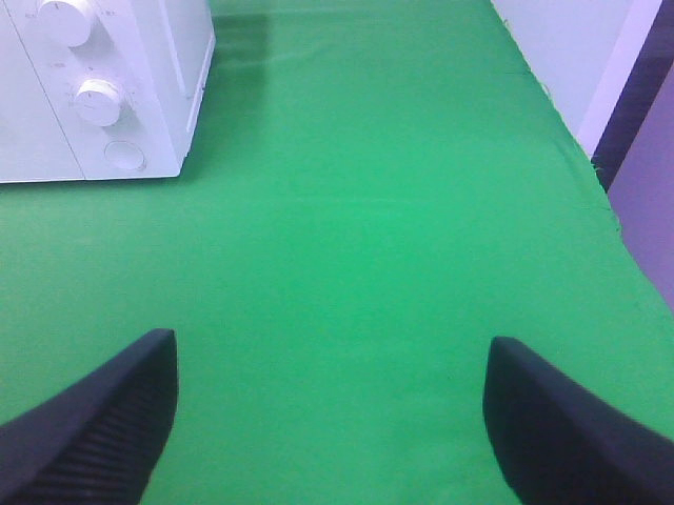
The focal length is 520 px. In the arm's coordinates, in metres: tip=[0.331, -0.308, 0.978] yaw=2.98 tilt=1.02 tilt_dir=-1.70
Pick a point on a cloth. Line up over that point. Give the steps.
Cloth: pixel (358, 231)
Where the gripper would land: below the picture
Offset right in the picture ≈ 0.014 m
Offset up in the picture ≈ 0.246 m
Picture right, in the arm's axes = (cos(yaw), sin(yaw)) = (cos(2.98), sin(2.98)) = (-0.987, 0.161)
Picture up, in the arm's axes = (-sin(yaw), cos(yaw)) = (-0.161, -0.987)
Move = offset right × picture right + offset up × picture up = 0.014 × (-0.987, 0.161) + 0.246 × (-0.161, -0.987) = (-0.053, -0.241) m
Goal = tip + move = (0.331, -0.308) + (-0.053, -0.241) = (0.278, -0.549) m
Distance to move = √((-0.053)² + (-0.241)²) = 0.247 m
Lined up already (within 0.02 m)? 0.247 ≥ 0.02, so no
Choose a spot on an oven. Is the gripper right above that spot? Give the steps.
Oven: pixel (158, 63)
Where the gripper would land: below the picture
Offset right in the picture ≈ -0.159 m
Offset up in the picture ≈ 0.357 m
Picture right, in the arm's axes = (cos(yaw), sin(yaw)) = (cos(2.98), sin(2.98)) = (-0.987, 0.161)
Picture up, in the arm's axes = (-sin(yaw), cos(yaw)) = (-0.161, -0.987)
Move = offset right × picture right + offset up × picture up = -0.159 × (-0.987, 0.161) + 0.357 × (-0.161, -0.987) = (0.099, -0.378) m
Goal = tip + move = (0.331, -0.308) + (0.099, -0.378) = (0.430, -0.686) m
Distance to move = √(0.099² + (-0.378)²) = 0.391 m
Lined up (within 0.02 m)? 0.391 ≥ 0.02, so no
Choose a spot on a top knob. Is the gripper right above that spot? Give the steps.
Top knob: pixel (65, 16)
Where the gripper would land: below the picture
Offset right in the picture ≈ -0.199 m
Offset up in the picture ≈ 0.318 m
Picture right, in the arm's axes = (cos(yaw), sin(yaw)) = (cos(2.98), sin(2.98)) = (-0.987, 0.161)
Picture up, in the arm's axes = (-sin(yaw), cos(yaw)) = (-0.161, -0.987)
Move = offset right × picture right + offset up × picture up = -0.199 × (-0.987, 0.161) + 0.318 × (-0.161, -0.987) = (0.145, -0.346) m
Goal = tip + move = (0.331, -0.308) + (0.145, -0.346) = (0.476, -0.654) m
Distance to move = √(0.145² + (-0.346)²) = 0.375 m
Lined up (within 0.02 m)? 0.375 ≥ 0.02, so no
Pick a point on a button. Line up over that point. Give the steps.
Button: pixel (124, 156)
Where the gripper would land: below the picture
Offset right in the picture ≈ -0.205 m
Offset up in the picture ≈ 0.317 m
Picture right, in the arm's axes = (cos(yaw), sin(yaw)) = (cos(2.98), sin(2.98)) = (-0.987, 0.161)
Picture up, in the arm's axes = (-sin(yaw), cos(yaw)) = (-0.161, -0.987)
Move = offset right × picture right + offset up × picture up = -0.205 × (-0.987, 0.161) + 0.317 × (-0.161, -0.987) = (0.151, -0.346) m
Goal = tip + move = (0.331, -0.308) + (0.151, -0.346) = (0.482, -0.654) m
Distance to move = √(0.151² + (-0.346)²) = 0.378 m
Lined up already (within 0.02 m)? 0.378 ≥ 0.02, so no
